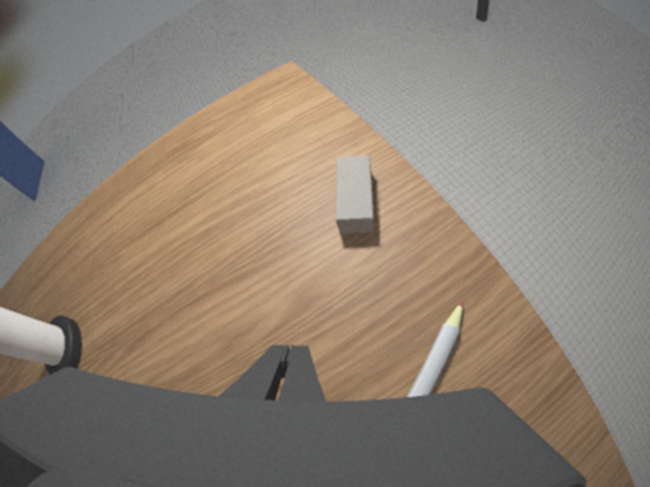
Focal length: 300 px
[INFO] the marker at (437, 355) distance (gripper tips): 129 millimeters
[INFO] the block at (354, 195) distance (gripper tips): 168 millimeters
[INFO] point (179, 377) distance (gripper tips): 186 millimeters
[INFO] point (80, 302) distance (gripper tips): 370 millimeters
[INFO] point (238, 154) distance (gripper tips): 295 millimeters
